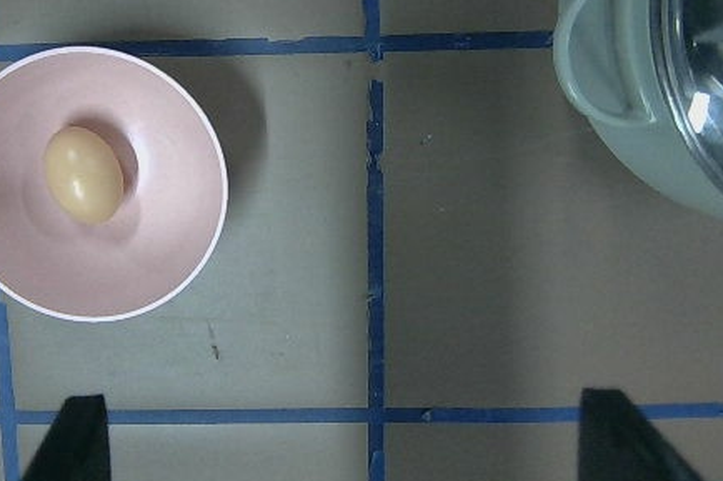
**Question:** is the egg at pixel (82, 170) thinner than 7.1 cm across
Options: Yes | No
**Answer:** Yes

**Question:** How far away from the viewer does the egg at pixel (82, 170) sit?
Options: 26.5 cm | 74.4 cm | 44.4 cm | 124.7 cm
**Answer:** 44.4 cm

